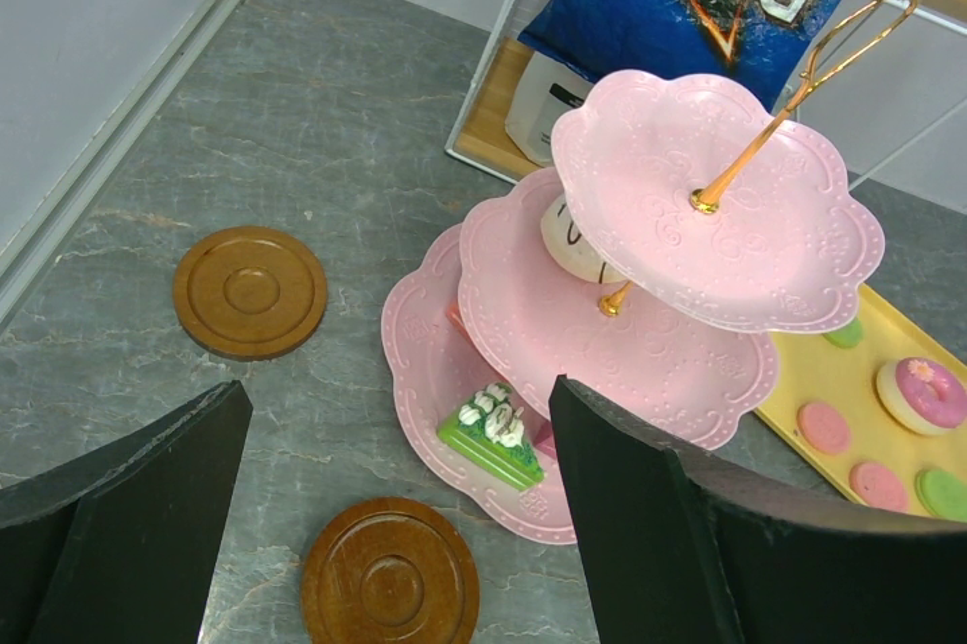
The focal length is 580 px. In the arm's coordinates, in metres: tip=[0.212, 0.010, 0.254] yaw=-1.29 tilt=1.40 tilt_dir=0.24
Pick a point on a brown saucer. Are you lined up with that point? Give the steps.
Brown saucer: pixel (392, 577)
Spot straight below the gripper: (318, 544)
Offset right in the picture ≈ 0.046 m
Offset up in the picture ≈ -0.017 m
Picture right, in the arm's axes = (cos(yaw), sin(yaw)) = (cos(-1.29), sin(-1.29)) = (0.277, -0.961)
Picture up, in the arm's axes = (-sin(yaw), cos(yaw)) = (0.961, 0.277)
Move = offset right × picture right + offset up × picture up = 0.046 × (0.277, -0.961) + (-0.017) × (0.961, 0.277) = (-0.004, -0.049) m
New position = tip + move = (0.212, 0.010) + (-0.004, -0.049) = (0.208, -0.039) m
Distance to move = √((-0.004)² + (-0.049)²) = 0.049 m
Lined up (within 0.02 m)? 0.049 ≥ 0.02, so no
